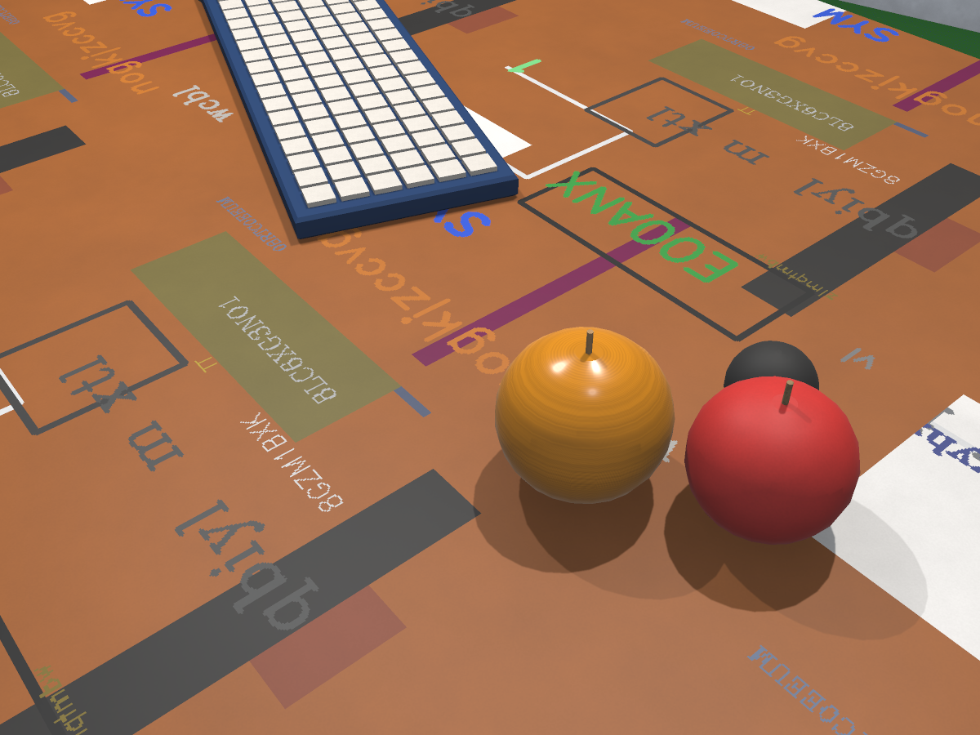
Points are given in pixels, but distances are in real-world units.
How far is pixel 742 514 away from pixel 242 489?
7.98 inches

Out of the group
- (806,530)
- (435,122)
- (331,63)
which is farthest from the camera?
(331,63)

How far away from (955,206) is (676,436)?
0.26 m

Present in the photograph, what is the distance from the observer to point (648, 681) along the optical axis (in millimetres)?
359

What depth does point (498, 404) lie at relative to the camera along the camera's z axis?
1.325 feet

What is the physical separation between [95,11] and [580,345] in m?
0.60

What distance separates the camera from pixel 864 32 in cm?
76.6

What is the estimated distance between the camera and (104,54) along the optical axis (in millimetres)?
745

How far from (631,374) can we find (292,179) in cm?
28.2

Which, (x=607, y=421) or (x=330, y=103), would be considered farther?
(x=330, y=103)

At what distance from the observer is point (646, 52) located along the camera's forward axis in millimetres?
742

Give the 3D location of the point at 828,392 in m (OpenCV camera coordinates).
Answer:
(0.155, 0.011, 0.470)

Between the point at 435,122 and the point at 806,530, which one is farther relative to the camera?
the point at 435,122

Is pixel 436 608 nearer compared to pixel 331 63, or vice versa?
pixel 436 608

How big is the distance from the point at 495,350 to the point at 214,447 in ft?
0.45

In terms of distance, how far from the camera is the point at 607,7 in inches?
31.62

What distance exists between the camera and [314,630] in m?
0.38

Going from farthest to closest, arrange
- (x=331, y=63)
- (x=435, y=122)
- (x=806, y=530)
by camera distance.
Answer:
1. (x=331, y=63)
2. (x=435, y=122)
3. (x=806, y=530)

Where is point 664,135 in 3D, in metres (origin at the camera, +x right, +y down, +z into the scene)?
(0.111, -0.147, 0.651)

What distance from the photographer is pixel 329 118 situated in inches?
24.98

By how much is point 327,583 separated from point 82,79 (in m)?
0.48

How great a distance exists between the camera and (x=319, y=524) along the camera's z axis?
1.355 feet

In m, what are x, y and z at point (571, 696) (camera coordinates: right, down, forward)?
(0.028, 0.114, 0.355)
